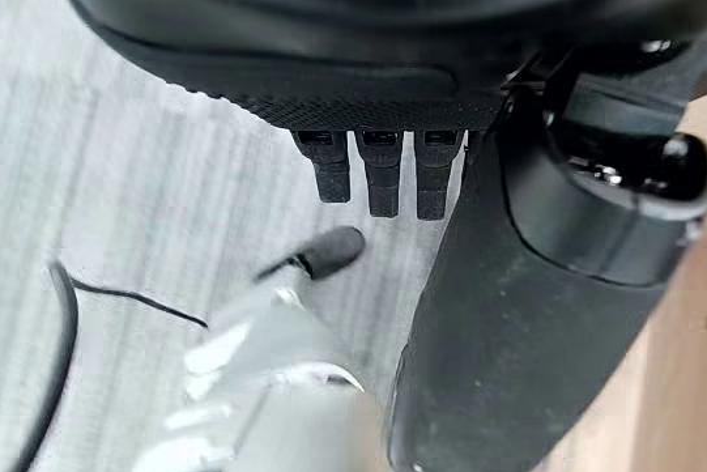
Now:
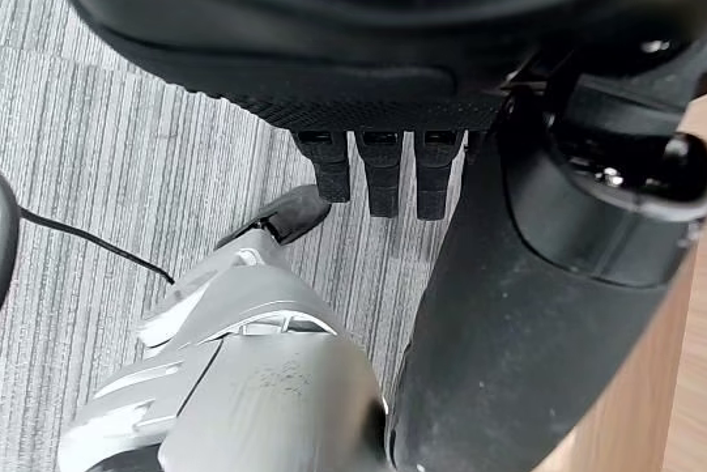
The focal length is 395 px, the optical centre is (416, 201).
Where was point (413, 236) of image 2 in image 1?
hidden
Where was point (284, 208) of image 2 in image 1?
[319, 246]
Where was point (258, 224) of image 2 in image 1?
[294, 259]
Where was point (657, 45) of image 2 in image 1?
on the gripper
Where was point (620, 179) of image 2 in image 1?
on the gripper
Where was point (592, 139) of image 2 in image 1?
on the gripper
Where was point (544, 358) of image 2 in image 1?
on the gripper
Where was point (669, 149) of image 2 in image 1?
on the gripper
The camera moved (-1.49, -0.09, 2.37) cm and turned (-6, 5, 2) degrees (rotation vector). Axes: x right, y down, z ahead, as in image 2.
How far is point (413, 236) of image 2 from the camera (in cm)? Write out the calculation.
In image 1: hidden, so can't triangulate
Estimated depth ~ 69.7 cm
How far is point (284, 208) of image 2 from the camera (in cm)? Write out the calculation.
In image 1: (319, 246)
Lens distortion: small
With the camera's turn undone = (319, 246) rotated by (6, -5, -2) degrees = (283, 209)
Shift in x = 283 - 284 = -1 px, too small to triangulate
Estimated depth ~ 58.0 cm
